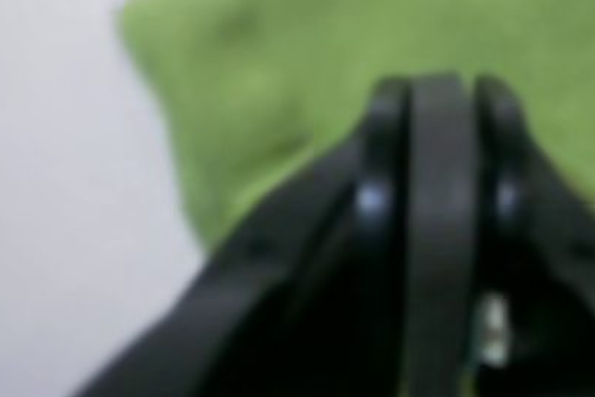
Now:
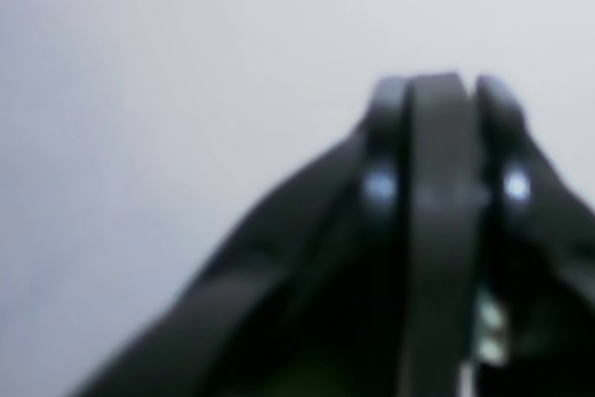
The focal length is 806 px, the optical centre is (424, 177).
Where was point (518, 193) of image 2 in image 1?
on the gripper
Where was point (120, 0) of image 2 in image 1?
out of view
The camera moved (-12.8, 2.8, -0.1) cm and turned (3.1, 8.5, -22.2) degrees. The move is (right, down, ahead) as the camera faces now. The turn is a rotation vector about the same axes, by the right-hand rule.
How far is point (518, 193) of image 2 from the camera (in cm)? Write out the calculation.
In image 1: it moves with the camera, so can't triangulate
Depth: about 9.5 cm
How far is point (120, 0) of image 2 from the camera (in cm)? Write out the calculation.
In image 1: out of view, so can't triangulate
Depth: about 17.6 cm
